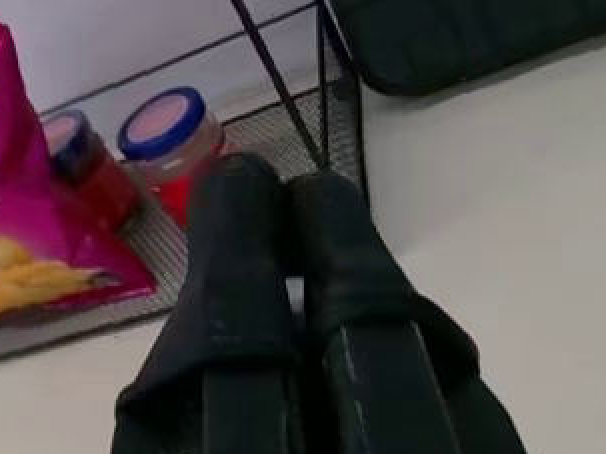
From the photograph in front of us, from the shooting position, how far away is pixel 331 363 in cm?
6.8

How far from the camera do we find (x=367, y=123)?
1.668 feet

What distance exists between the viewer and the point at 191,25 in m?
0.56

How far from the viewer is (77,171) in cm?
49.0

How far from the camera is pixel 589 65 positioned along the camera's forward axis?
462mm

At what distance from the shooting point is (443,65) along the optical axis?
1.538ft

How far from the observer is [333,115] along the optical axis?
52.8 centimetres

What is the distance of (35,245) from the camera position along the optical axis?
0.43 m

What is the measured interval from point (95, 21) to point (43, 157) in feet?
0.57

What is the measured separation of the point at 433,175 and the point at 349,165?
2.20 inches

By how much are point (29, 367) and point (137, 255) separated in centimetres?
9.7

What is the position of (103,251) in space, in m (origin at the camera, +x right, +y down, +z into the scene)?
(-0.118, 0.014, 0.454)

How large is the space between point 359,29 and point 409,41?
3.0 cm

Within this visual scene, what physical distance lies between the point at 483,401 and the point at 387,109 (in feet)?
1.47

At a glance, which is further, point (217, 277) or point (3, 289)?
point (3, 289)

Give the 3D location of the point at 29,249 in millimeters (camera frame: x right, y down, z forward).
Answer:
(-153, 13, 426)

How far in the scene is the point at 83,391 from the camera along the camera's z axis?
43.3cm

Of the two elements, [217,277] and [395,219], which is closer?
[217,277]

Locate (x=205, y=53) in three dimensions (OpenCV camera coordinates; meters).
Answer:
(-0.074, -0.130, 0.578)
